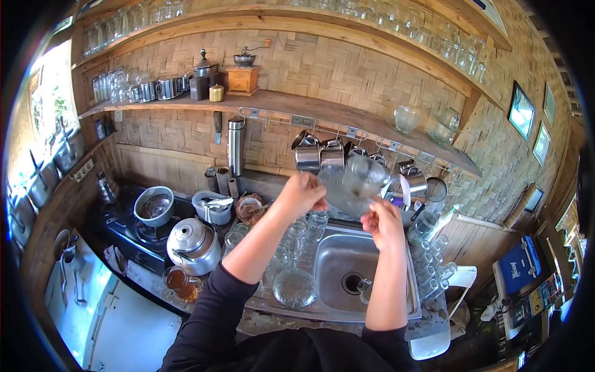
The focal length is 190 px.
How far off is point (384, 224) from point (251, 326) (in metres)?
0.459

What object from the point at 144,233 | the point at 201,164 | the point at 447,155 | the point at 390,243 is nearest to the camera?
the point at 390,243

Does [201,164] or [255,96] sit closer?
[255,96]

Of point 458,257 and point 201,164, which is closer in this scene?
point 201,164

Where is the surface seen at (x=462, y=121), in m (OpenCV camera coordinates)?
(0.696, -0.297, 0.553)

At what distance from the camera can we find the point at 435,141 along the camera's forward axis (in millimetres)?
551

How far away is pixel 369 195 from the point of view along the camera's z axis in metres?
0.378

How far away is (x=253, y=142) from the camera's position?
0.746 m

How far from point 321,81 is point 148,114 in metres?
0.848

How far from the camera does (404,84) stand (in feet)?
1.791

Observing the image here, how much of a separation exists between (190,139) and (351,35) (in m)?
0.780

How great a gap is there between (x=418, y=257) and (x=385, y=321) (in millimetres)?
531

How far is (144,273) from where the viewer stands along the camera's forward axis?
541mm

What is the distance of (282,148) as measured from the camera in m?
0.746

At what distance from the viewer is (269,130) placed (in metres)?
0.705

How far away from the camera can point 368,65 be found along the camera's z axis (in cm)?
53.5

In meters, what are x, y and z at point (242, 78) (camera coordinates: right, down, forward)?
(-0.185, -0.356, 0.507)

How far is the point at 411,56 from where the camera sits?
46.0 centimetres

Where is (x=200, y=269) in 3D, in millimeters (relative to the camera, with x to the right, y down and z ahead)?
(-306, 240, 488)

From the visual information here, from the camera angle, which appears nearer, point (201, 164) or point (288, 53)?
point (288, 53)

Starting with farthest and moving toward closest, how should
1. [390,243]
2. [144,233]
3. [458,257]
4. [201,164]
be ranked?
[458,257] → [201,164] → [144,233] → [390,243]

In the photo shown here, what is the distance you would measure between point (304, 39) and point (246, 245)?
0.662m

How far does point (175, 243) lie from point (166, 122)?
0.608 meters
